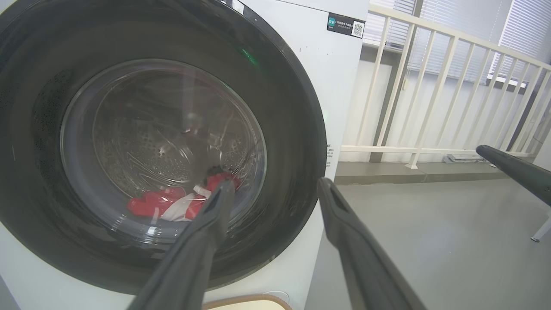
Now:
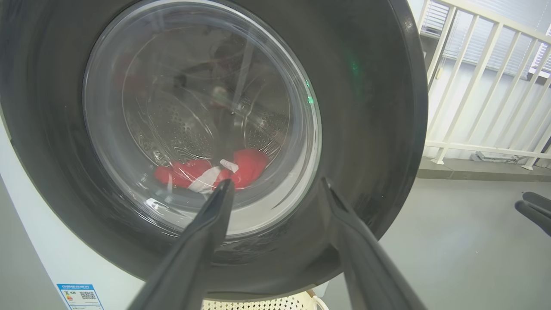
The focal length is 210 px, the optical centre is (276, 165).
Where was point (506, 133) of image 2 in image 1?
[473, 135]
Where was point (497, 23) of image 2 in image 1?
[453, 37]
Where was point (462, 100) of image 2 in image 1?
[428, 107]
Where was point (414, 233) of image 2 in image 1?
[392, 238]
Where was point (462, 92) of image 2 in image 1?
[427, 101]
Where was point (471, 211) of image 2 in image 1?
[445, 212]
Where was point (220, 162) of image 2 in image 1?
[194, 188]
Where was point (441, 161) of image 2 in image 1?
[414, 165]
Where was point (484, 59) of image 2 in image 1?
[444, 69]
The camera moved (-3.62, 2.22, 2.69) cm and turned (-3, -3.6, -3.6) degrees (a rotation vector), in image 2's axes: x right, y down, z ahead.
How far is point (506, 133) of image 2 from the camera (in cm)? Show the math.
Same point in image 1: (473, 135)
Lens distortion: too large to triangulate
Estimated depth ≈ 155.1 cm
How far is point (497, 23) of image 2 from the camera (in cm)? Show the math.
Same point in image 1: (453, 37)
Lens distortion: too large to triangulate
Estimated depth ≈ 113.2 cm
